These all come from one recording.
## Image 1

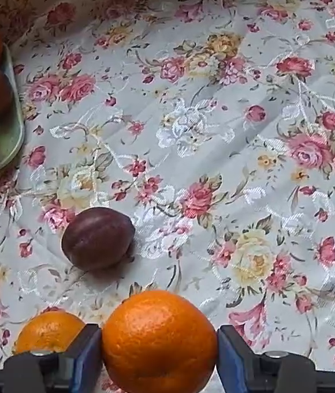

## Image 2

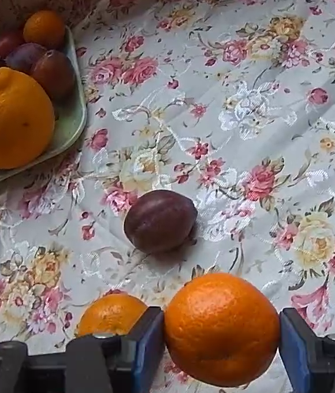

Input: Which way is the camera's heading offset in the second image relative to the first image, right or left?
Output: Left
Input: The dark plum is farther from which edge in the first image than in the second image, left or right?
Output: Right
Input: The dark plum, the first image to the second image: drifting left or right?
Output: Right
